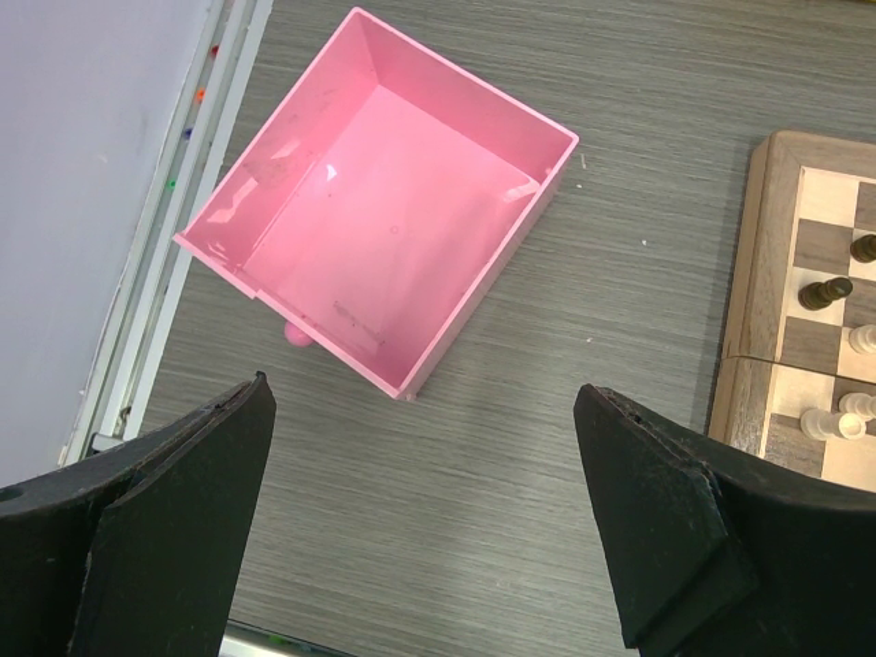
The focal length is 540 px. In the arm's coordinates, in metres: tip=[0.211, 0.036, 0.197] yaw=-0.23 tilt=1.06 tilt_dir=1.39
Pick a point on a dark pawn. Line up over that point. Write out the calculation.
Dark pawn: at (816, 294)
Going straight down, the gripper lands at: (455, 416)
Offset right in the image ~ 0.204 m
Offset up in the image ~ 0.063 m
Image right, in the arm's axes = (cos(yaw), sin(yaw)) = (cos(-0.23), sin(-0.23)) = (0.974, -0.228)
Image up, in the arm's axes = (-sin(yaw), cos(yaw)) = (0.228, 0.974)
Move = offset right * image right + offset up * image up = 0.204 * (0.974, -0.228) + 0.063 * (0.228, 0.974) = (0.213, 0.015) m
Target = tip + move = (0.211, 0.036) + (0.213, 0.015) = (0.424, 0.051) m
Distance to move = sqrt(0.213**2 + 0.015**2) = 0.214 m
Lined up to begin with (within 0.02 m)? 0.214 >= 0.02, so no
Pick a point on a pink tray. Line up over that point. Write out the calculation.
Pink tray: at (381, 199)
Going straight down, the gripper lands at: (455, 416)
Offset right in the image ~ -0.046 m
Offset up in the image ~ 0.141 m
Image right, in the arm's axes = (cos(yaw), sin(yaw)) = (cos(-0.23), sin(-0.23)) = (0.974, -0.228)
Image up, in the arm's axes = (-sin(yaw), cos(yaw)) = (0.228, 0.974)
Move = offset right * image right + offset up * image up = -0.046 * (0.974, -0.228) + 0.141 * (0.228, 0.974) = (-0.013, 0.148) m
Target = tip + move = (0.211, 0.036) + (-0.013, 0.148) = (0.198, 0.184) m
Distance to move = sqrt((-0.013)**2 + 0.148**2) = 0.149 m
Lined up to begin with (within 0.02 m)? 0.149 >= 0.02, so no
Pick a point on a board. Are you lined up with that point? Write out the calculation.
Board: at (789, 362)
Going straight down, the gripper lands at: (455, 416)
Offset right in the image ~ 0.189 m
Offset up in the image ~ 0.027 m
Image right, in the arm's axes = (cos(yaw), sin(yaw)) = (cos(-0.23), sin(-0.23)) = (0.974, -0.228)
Image up, in the arm's axes = (-sin(yaw), cos(yaw)) = (0.228, 0.974)
Move = offset right * image right + offset up * image up = 0.189 * (0.974, -0.228) + 0.027 * (0.228, 0.974) = (0.190, -0.017) m
Target = tip + move = (0.211, 0.036) + (0.190, -0.017) = (0.401, 0.019) m
Distance to move = sqrt(0.190**2 + (-0.017)**2) = 0.191 m
Lined up (within 0.02 m)? 0.191 >= 0.02, so no
